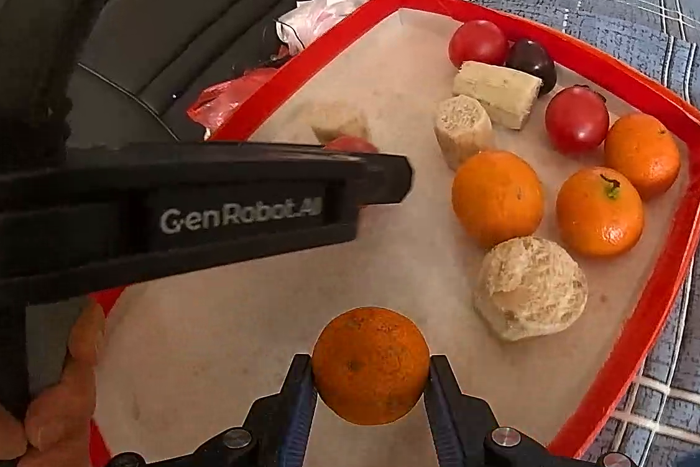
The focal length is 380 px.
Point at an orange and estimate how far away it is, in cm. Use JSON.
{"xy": [370, 365], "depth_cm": 10.3}
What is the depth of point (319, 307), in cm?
15.7
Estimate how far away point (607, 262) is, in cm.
12.9
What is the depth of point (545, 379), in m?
0.12
